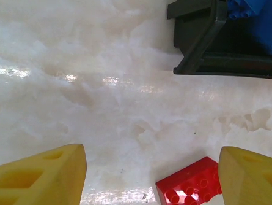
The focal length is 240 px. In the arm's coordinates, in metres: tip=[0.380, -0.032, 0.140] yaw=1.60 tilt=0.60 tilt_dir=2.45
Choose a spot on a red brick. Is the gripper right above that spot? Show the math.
Red brick: pixel (191, 187)
Where the gripper would land: (92, 106)
Offset right in the picture ≈ 0.089 m
Offset up in the picture ≈ -0.080 m
Picture right, in the arm's axes = (cos(yaw), sin(yaw)) = (cos(1.60), sin(1.60)) = (-0.029, 1.000)
Picture up, in the arm's axes = (-sin(yaw), cos(yaw)) = (-1.000, -0.029)
Move = offset right * picture right + offset up * picture up = 0.089 * (-0.029, 1.000) + (-0.080) * (-1.000, -0.029) = (0.077, 0.091) m
New position = tip + move = (0.380, -0.032) + (0.077, 0.091) = (0.457, 0.059) m
Distance to move = sqrt(0.077^2 + 0.091^2) = 0.119 m
Lined up (within 0.02 m)? 0.119 >= 0.02, so no
